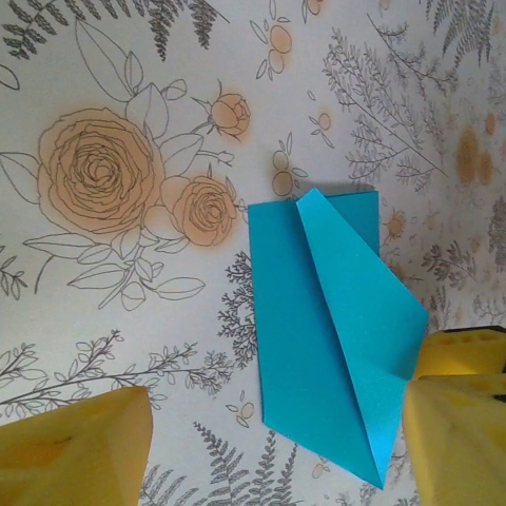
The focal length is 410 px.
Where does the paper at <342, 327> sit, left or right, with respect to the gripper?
right
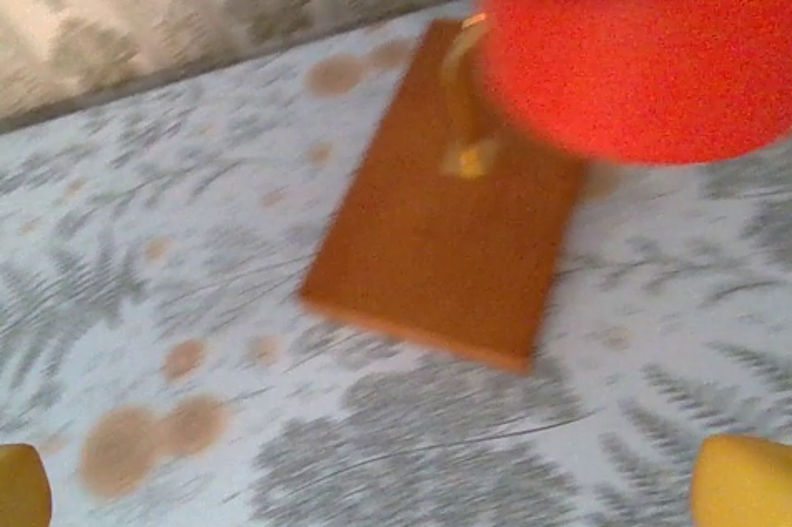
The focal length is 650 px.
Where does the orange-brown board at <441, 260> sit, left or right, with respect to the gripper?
right
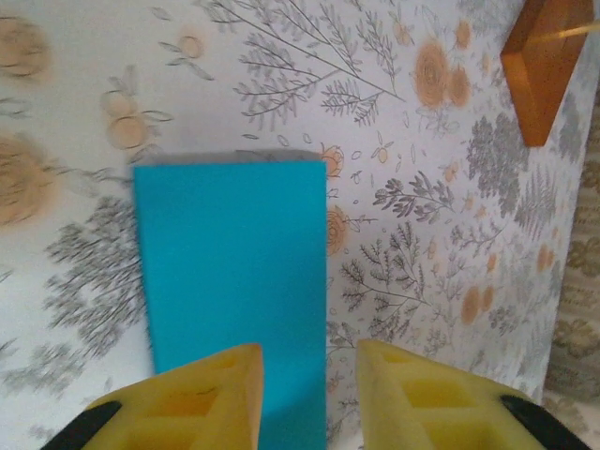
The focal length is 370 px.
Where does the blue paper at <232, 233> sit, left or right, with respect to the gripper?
left
